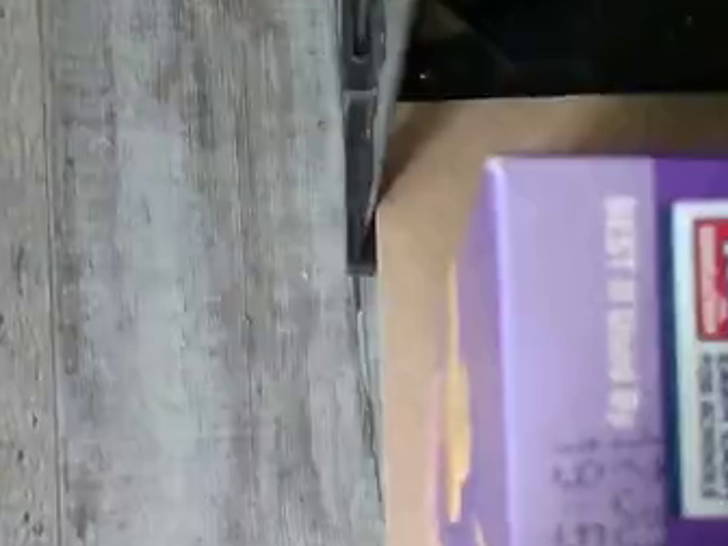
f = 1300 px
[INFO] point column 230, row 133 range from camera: 38 centimetres.
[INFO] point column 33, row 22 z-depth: 39 centimetres.
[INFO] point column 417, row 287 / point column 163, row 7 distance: 14 centimetres.
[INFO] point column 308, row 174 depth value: 38 centimetres.
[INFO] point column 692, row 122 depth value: 31 centimetres.
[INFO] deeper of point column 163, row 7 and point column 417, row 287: Point column 163, row 7.
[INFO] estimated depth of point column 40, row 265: 38 centimetres.
